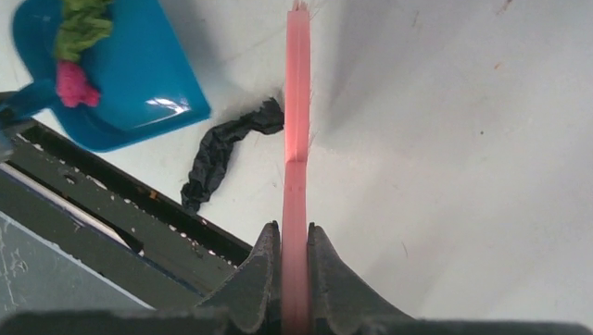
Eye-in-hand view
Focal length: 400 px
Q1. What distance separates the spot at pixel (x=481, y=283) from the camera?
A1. 12.2 inches, roughly.

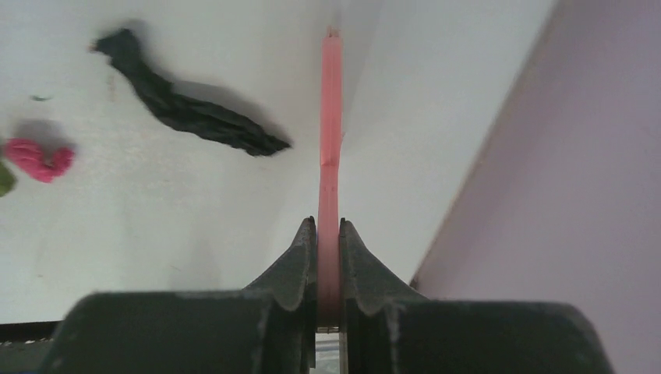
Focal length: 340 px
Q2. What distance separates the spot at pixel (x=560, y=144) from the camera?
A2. 11.9 inches, roughly.

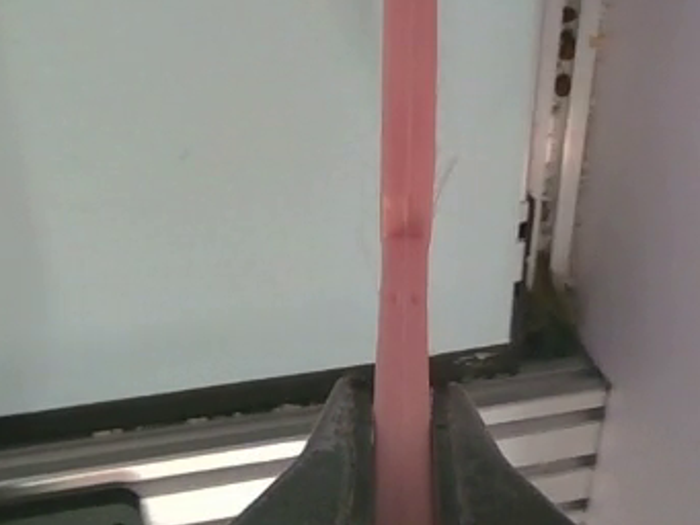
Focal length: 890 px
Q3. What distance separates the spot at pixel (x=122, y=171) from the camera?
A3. 12.4 inches, roughly.

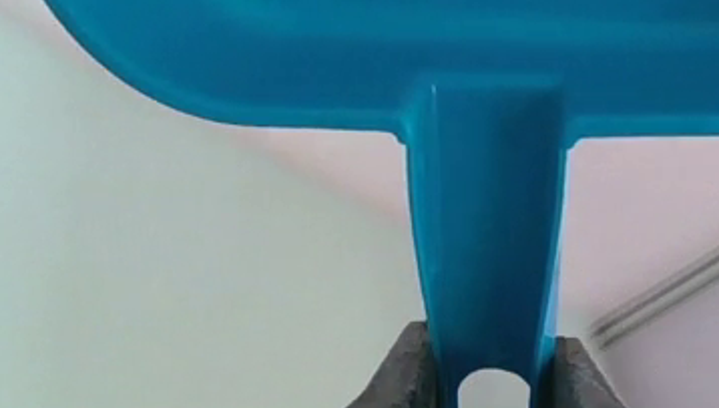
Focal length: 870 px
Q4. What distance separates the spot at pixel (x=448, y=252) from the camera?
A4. 4.6 inches, roughly.

